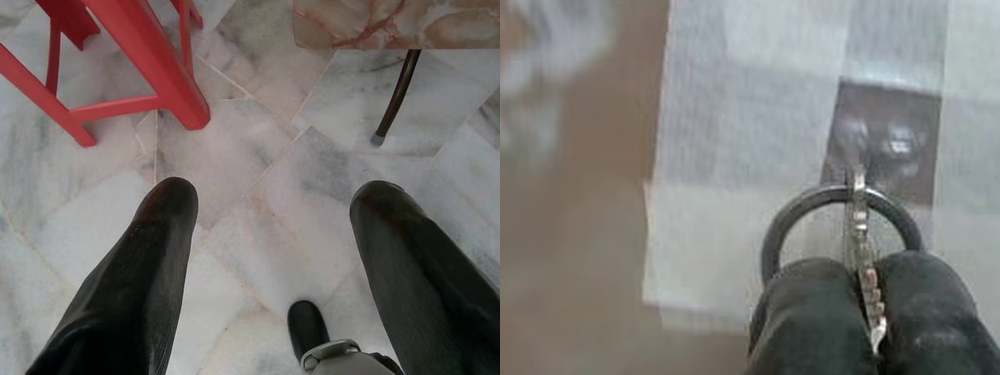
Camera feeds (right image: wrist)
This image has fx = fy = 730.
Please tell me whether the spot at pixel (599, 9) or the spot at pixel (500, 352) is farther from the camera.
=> The spot at pixel (500, 352).
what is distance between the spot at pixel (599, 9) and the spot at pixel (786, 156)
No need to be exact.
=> 4 centimetres.
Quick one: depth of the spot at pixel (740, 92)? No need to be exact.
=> 14 centimetres.
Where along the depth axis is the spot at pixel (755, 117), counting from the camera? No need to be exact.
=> 14 centimetres.
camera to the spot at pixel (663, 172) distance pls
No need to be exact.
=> 15 centimetres.
